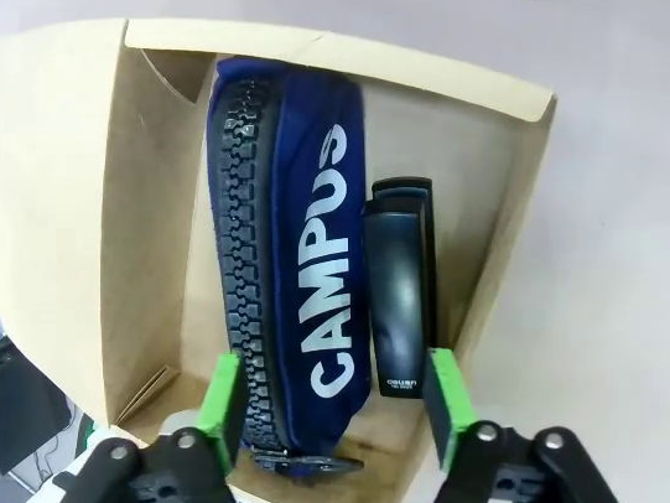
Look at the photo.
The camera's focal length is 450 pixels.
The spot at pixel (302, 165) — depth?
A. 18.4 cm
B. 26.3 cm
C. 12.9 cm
A.
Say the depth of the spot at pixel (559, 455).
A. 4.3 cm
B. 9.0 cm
B.
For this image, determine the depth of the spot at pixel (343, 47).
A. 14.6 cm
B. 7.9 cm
A.
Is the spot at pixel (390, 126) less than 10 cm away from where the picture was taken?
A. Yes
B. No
B.
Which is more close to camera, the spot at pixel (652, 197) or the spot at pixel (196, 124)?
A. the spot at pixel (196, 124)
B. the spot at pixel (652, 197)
B.
